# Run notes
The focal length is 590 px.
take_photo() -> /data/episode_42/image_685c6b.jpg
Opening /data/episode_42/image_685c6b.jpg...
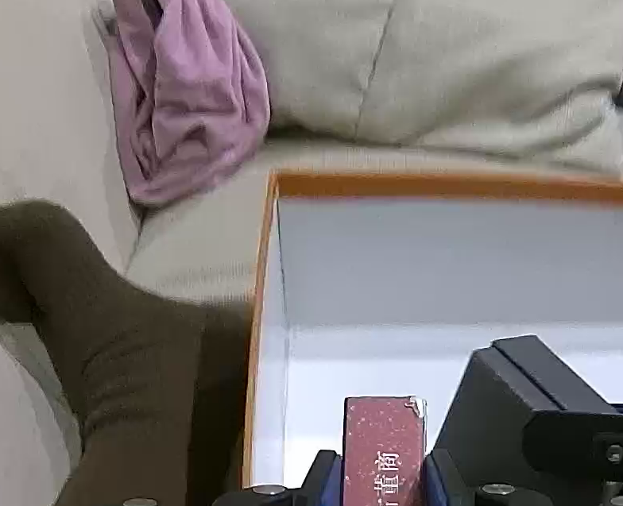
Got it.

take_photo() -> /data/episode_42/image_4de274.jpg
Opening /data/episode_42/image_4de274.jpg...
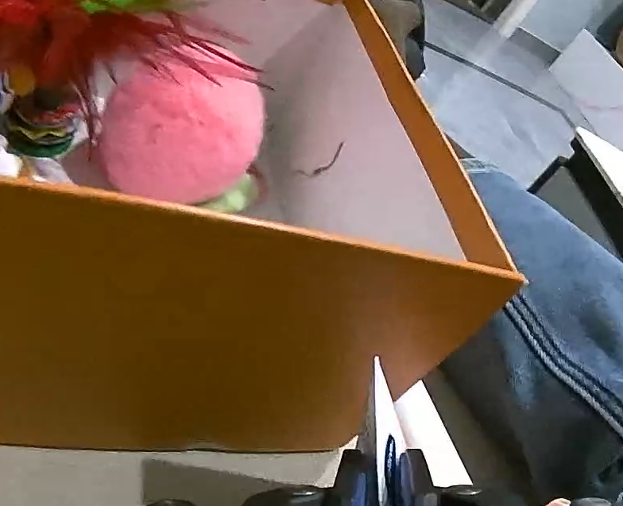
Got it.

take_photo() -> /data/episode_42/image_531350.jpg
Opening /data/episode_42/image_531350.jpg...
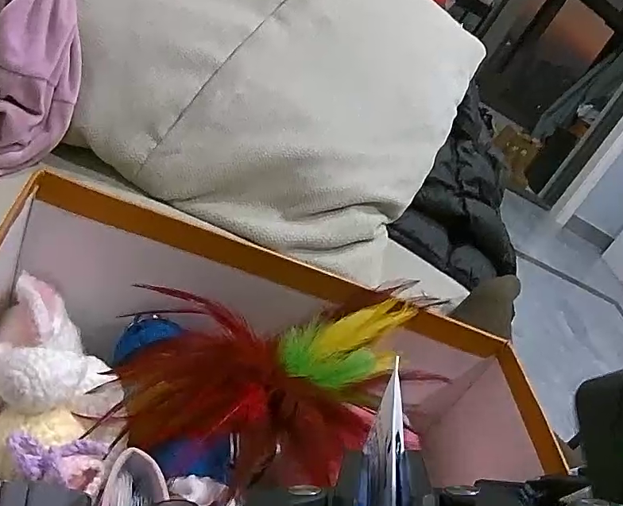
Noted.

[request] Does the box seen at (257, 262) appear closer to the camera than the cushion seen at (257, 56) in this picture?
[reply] yes
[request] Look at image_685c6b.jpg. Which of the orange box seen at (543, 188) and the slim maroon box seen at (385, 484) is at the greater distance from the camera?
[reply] the orange box
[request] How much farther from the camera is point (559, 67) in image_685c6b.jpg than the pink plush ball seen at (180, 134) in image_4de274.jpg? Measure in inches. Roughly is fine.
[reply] 9 in
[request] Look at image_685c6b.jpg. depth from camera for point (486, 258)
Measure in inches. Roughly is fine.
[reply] approx. 12 in
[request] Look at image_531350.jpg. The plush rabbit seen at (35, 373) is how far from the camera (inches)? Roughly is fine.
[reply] approx. 8 in
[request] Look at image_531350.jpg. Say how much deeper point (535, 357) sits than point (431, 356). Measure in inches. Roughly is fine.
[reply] approx. 49 in
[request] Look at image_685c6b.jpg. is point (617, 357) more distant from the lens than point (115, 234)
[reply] no
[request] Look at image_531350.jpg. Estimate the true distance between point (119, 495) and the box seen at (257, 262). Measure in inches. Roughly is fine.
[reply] approx. 6 in
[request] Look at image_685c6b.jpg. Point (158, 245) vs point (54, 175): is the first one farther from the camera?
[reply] yes
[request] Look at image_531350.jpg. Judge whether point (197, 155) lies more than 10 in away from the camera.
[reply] yes
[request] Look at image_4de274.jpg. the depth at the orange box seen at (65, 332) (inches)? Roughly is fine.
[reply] approx. 5 in
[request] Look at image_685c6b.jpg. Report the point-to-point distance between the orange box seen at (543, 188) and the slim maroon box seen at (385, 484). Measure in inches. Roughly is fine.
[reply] approx. 8 in
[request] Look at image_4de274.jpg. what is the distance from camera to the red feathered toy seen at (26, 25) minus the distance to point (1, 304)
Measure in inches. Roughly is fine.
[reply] approx. 3 in
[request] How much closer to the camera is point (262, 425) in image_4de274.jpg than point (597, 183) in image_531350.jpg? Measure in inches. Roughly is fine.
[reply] 101 in
